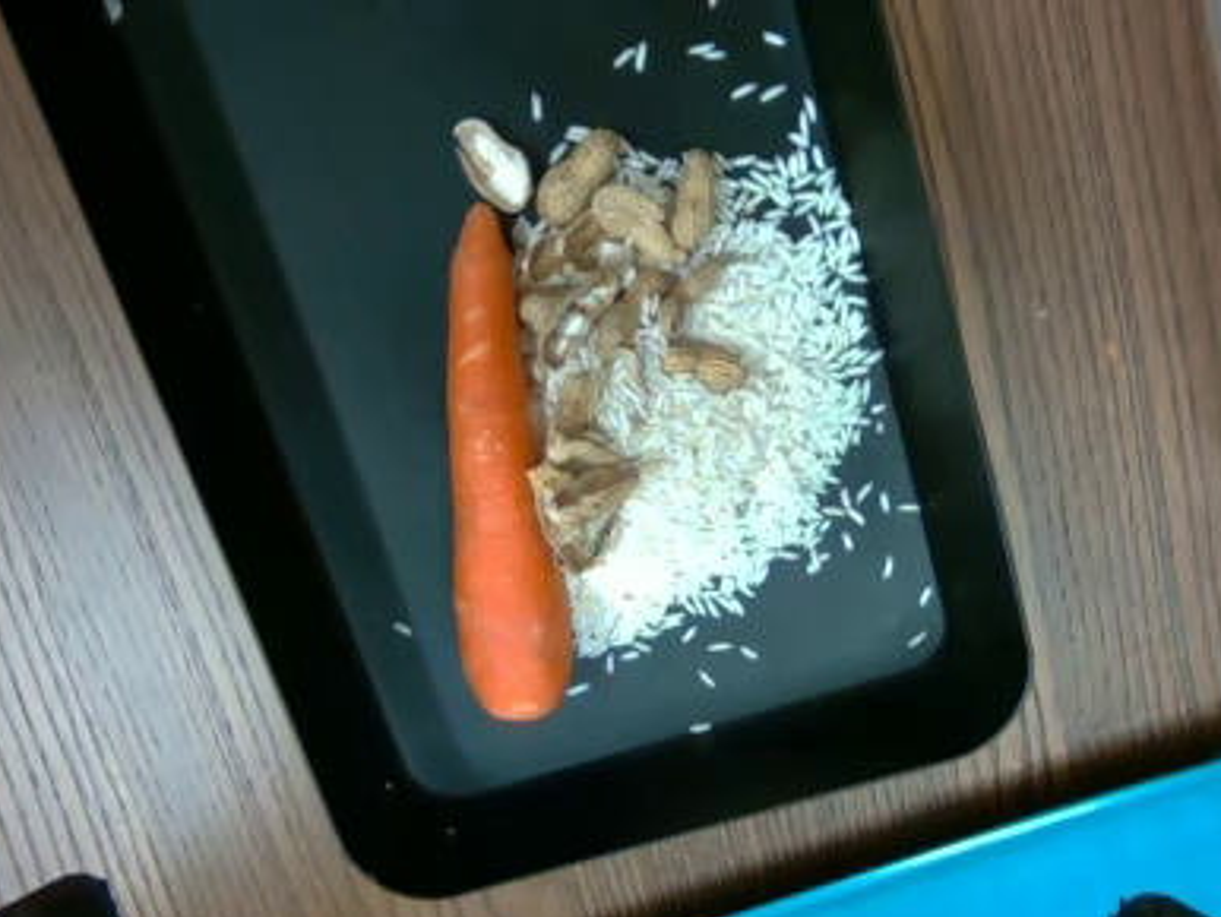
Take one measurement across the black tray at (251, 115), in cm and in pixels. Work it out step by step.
Actual size ≈ 19.2 cm
Edge pixels: (189, 458), (934, 257)
Size in pixels = √((934 - 189)² + (458 - 257)²) = 772 px
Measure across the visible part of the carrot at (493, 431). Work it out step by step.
Actual size ≈ 13.2 cm
Edge pixels: (469, 214), (525, 720)
Size in pixels = √((525 - 469)² + (720 - 214)²) = 509 px
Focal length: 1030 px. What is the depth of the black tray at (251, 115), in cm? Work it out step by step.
Distance = focal length · actual size / size in pixels = 1030 · 19.2 / 772 = 25.6 cm
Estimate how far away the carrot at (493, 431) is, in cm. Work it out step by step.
Distance = focal length · actual size / size in pixels = 1030 · 13.2 / 509 = 26.7 cm
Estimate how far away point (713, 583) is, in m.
0.294
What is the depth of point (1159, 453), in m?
0.288
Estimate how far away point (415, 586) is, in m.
0.297
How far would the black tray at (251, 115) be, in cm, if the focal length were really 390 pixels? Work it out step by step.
Distance = focal length · actual size / size in pixels = 390 · 19.2 / 772 = 9.7 cm
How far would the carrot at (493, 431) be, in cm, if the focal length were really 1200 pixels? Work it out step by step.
Distance = focal length · actual size / size in pixels = 1200 · 13.2 / 509 = 31.1 cm
